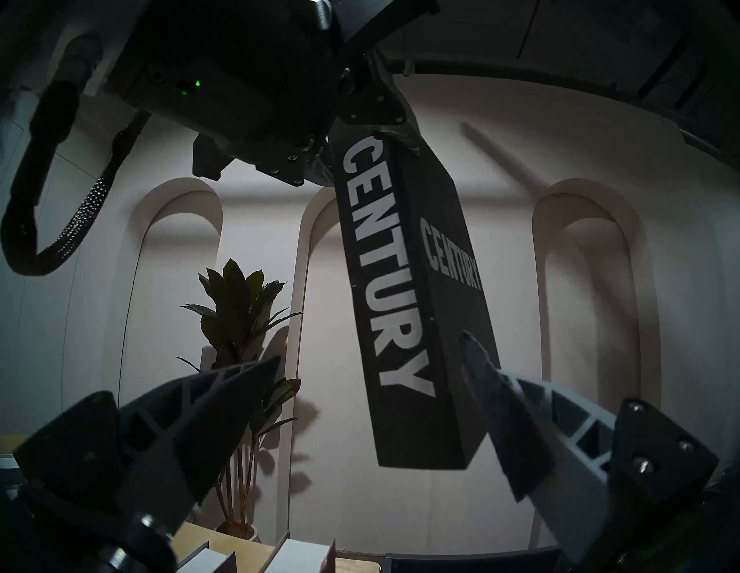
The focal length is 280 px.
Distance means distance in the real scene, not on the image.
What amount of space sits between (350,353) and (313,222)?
84.1cm

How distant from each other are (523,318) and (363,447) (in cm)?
109.1

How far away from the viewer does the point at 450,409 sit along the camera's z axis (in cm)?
14.1

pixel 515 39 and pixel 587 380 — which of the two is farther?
pixel 515 39

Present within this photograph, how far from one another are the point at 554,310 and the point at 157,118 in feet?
10.210

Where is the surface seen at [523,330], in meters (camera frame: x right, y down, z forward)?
(0.788, 0.215, 1.356)

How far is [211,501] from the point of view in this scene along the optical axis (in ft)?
4.232

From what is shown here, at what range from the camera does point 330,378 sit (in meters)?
1.583

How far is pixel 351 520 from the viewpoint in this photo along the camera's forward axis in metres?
1.405

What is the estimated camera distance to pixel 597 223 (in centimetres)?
163.2

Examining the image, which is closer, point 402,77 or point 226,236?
point 226,236

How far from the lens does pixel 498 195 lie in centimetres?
152.4

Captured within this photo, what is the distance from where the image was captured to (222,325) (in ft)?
3.967

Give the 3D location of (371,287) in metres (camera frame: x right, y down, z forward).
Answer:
(0.003, 0.000, 0.174)

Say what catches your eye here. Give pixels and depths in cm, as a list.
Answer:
- potted plant (241, 305): 122.7 cm

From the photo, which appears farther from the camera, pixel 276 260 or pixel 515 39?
pixel 515 39

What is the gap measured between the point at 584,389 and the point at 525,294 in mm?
698

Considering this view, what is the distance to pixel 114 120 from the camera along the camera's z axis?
5.832 ft
